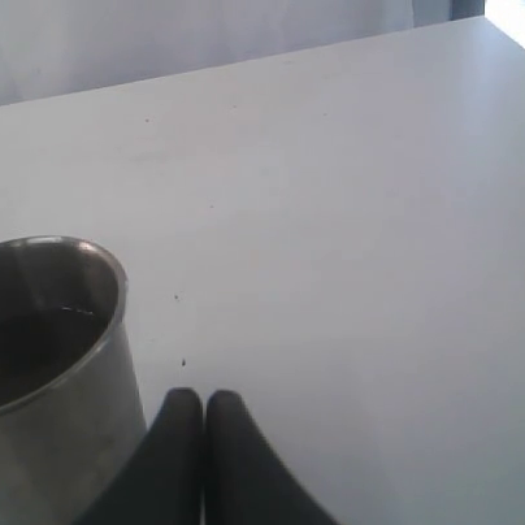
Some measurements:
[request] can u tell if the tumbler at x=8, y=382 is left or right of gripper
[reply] Pretty sure it's left.
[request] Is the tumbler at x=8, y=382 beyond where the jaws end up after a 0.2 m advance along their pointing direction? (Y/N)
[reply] N
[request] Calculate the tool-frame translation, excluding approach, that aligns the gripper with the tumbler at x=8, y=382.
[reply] It's 0.073 m to the left and 0.050 m down in the gripper's frame.
